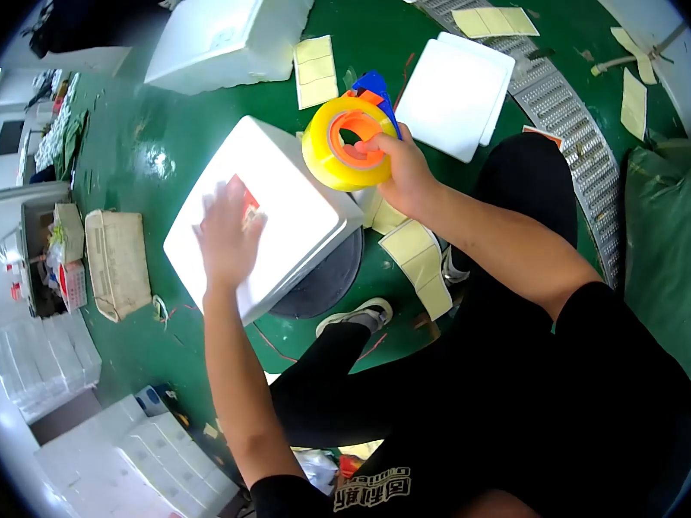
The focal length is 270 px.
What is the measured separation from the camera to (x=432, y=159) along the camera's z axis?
69.8 centimetres

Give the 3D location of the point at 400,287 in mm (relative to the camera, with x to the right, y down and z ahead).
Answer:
(173, 88, 819)

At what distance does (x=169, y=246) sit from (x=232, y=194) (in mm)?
222

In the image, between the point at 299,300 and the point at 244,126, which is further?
the point at 299,300

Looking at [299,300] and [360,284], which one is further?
[360,284]

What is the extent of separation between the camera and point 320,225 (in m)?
0.373

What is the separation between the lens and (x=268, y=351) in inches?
41.39

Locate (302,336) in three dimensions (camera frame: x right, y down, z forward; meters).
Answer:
(-0.167, 0.296, 0.979)

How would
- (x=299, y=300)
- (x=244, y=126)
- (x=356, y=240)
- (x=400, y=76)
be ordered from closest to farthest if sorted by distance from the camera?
(x=244, y=126) < (x=356, y=240) < (x=299, y=300) < (x=400, y=76)

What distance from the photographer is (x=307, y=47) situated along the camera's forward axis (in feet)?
2.443

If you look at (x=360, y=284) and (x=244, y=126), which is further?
(x=360, y=284)

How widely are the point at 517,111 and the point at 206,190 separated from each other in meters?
0.866

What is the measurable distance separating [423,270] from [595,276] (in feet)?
1.805

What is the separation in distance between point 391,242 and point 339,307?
11.58 inches

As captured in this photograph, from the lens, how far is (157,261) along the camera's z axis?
119.6 centimetres

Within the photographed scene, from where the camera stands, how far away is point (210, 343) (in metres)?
0.332

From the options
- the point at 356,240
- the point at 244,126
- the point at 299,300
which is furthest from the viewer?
the point at 299,300

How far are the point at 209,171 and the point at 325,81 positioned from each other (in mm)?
596

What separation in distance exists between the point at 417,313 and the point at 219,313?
0.626 meters

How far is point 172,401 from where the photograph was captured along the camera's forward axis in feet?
5.268

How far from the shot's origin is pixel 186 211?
444 millimetres

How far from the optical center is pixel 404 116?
67.2 centimetres

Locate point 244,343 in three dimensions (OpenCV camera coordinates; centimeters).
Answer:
(-14.7, 12.3, 35.3)
